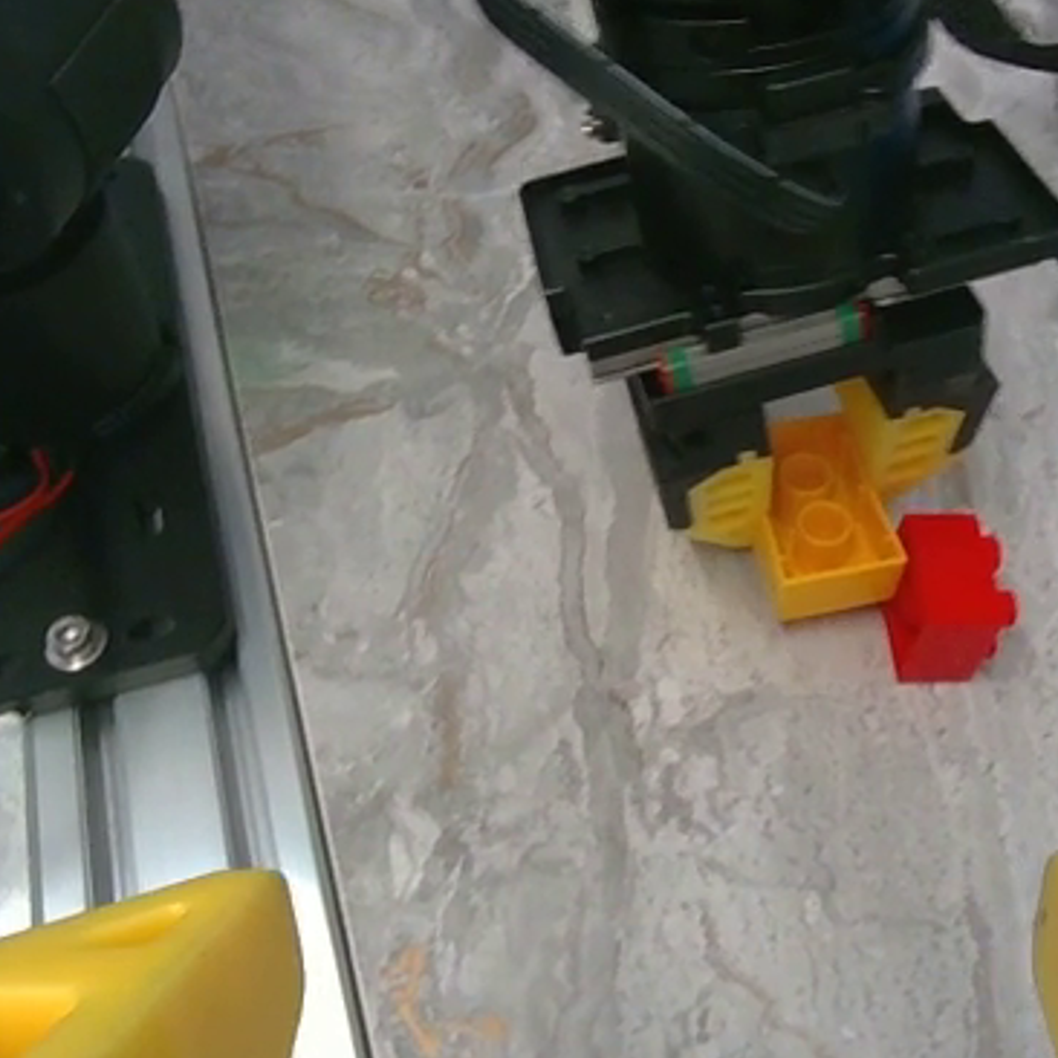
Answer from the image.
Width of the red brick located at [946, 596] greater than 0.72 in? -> yep
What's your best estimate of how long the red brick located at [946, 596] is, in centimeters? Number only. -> 4.2
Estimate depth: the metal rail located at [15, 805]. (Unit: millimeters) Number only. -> 254
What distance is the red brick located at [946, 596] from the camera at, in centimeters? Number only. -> 26.9
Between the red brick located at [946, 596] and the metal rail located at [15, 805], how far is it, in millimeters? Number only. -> 220
